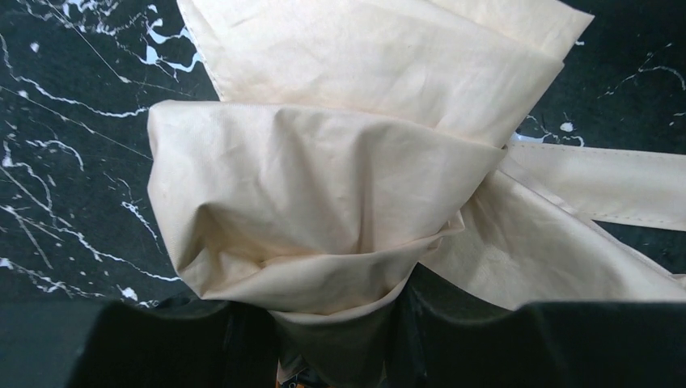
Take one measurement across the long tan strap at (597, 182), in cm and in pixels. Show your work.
Actual span: about 2.9 cm
Edge pixels: (594, 219), (600, 148)
Apparent span = sqrt((600 - 594)^2 + (219 - 148)^2) = 71 px
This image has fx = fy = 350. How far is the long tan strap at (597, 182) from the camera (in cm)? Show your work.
Depth = focal length * actual span / apparent span = 350 * 2.9 / 71 = 14.3 cm
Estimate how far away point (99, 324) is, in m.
0.034
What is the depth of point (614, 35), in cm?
14.0
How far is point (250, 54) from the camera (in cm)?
12.9
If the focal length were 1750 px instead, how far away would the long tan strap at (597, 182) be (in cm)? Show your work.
Depth = focal length * actual span / apparent span = 1750 * 2.9 / 71 = 71.5 cm
